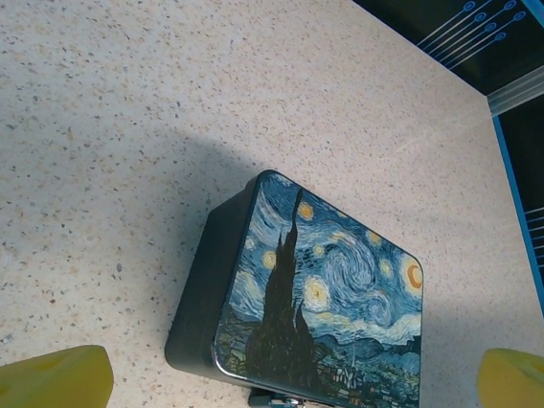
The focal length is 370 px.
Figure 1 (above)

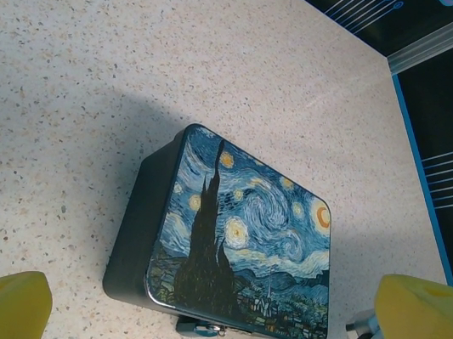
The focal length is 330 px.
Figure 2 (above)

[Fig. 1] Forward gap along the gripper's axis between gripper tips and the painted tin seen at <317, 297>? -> 125 millimetres.
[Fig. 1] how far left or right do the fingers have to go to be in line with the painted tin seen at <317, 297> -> Right 15 millimetres.
